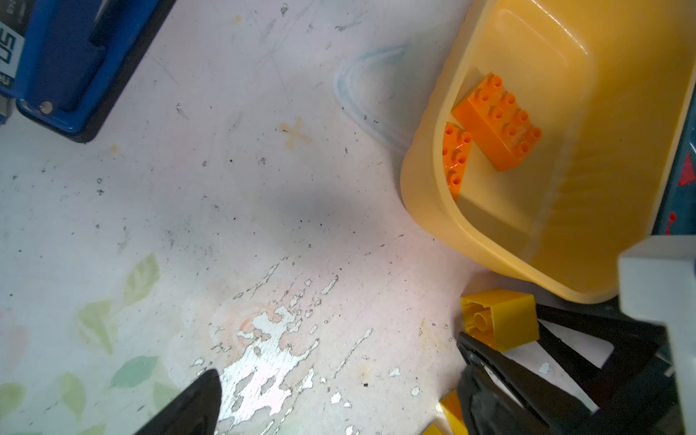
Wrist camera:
Input: Would it be wrong to say the part of the yellow container at (595,62) is in the right half of the picture?
Output: no
Input: Would swinging the camera left bring the yellow container at (595,62) closer to the middle of the image?
Output: no
Input: To protect a centred gripper from the orange lego at (489,114), on which side should a bumper pad go, left or right?
Output: right
